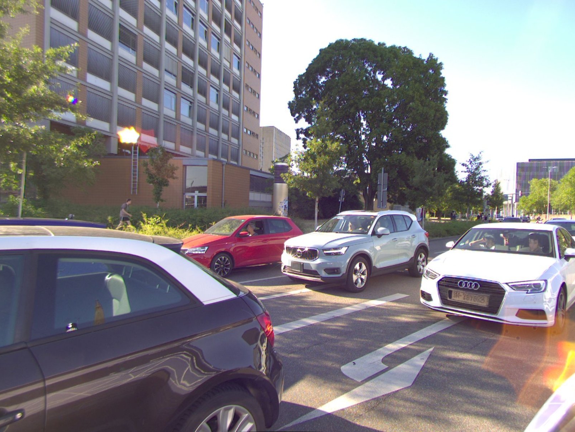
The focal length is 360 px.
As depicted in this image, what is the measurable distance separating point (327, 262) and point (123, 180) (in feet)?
86.1

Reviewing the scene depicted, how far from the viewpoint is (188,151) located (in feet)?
148

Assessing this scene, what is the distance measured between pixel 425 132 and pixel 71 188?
3053 cm

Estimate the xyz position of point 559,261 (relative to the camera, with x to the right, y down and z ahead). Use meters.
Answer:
(3.71, 0.59, 4.94)

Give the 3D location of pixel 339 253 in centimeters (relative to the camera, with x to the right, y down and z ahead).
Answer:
(101, 69, 692)

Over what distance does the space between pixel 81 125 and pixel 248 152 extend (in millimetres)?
35028

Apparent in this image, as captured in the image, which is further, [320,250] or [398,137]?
[398,137]

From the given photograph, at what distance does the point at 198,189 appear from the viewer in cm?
3026

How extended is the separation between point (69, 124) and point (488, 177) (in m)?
35.9

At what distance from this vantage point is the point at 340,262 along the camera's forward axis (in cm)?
684

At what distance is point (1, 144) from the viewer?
7468 millimetres

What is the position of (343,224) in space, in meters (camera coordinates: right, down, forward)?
(1.45, 0.21, 9.35)

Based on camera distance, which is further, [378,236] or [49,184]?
[49,184]

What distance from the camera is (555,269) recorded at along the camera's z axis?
4.71 meters

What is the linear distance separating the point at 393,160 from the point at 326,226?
25.4m

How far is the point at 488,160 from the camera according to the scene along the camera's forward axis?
3214 cm

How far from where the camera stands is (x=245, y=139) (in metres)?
60.9

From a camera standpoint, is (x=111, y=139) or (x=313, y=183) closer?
(x=313, y=183)

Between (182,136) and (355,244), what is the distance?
40.4 meters

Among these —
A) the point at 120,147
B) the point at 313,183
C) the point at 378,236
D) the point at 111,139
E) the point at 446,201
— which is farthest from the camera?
the point at 446,201

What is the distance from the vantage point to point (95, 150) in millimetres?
24713

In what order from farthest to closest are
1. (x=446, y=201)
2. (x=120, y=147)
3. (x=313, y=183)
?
(x=446, y=201)
(x=120, y=147)
(x=313, y=183)

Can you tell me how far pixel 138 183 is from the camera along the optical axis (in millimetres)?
28333
